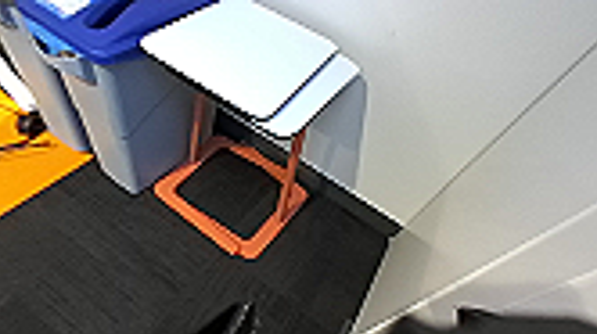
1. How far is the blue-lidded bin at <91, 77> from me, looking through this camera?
33.2 in
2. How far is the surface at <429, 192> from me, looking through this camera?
47.7 in
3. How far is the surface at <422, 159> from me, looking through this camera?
45.1 in
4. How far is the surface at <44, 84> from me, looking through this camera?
40.9 in
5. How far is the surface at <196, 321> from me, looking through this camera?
38.7 in
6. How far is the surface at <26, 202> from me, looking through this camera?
42.2 in
